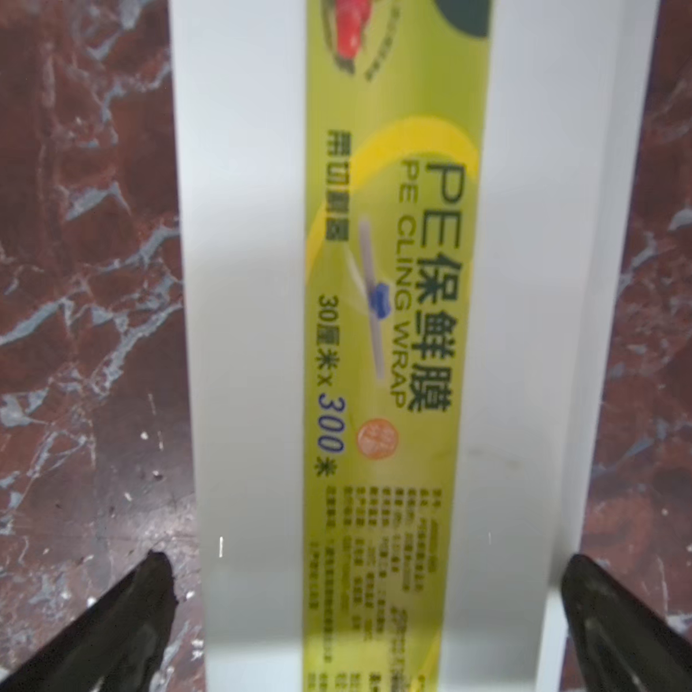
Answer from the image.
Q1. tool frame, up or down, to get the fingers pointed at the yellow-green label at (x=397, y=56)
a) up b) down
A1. a

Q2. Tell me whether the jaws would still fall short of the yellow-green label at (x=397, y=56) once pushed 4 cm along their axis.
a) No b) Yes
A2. a

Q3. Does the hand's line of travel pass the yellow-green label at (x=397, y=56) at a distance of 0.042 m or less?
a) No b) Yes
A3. a

